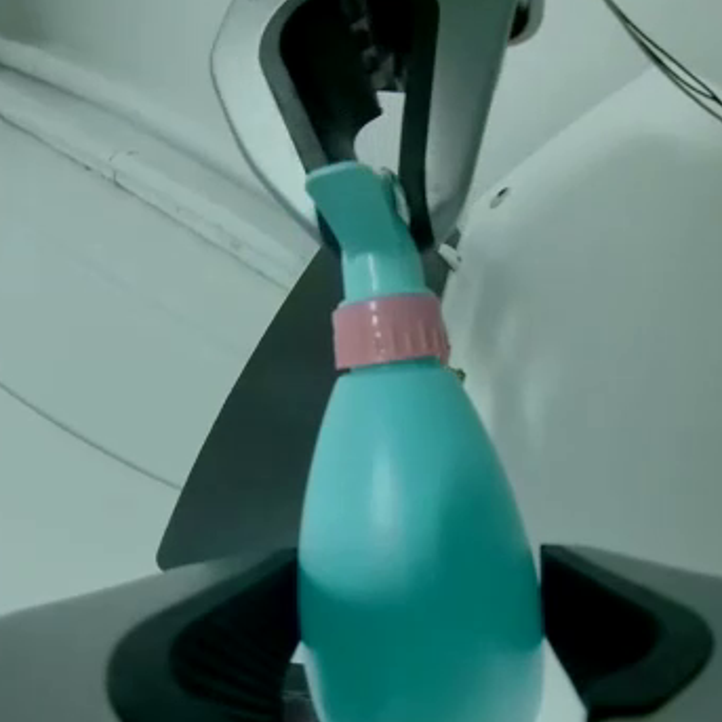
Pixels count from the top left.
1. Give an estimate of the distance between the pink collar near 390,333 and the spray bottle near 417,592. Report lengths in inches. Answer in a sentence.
The direct distance between the pink collar near 390,333 and the spray bottle near 417,592 works out to 3.0 inches.
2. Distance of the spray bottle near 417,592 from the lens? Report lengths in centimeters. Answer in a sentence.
Along the camera's viewing axis, the spray bottle near 417,592 is 8.0 centimeters out.
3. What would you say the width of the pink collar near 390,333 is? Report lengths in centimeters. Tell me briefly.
The pink collar near 390,333 has a width of 1.9 centimeters.
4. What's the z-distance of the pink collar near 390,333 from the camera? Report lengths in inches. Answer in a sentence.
Along the camera's viewing axis, the pink collar near 390,333 is 3.7 inches out.
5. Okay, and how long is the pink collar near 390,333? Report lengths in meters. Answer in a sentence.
The longest visible dimension of the pink collar near 390,333 is 0.034 meters.
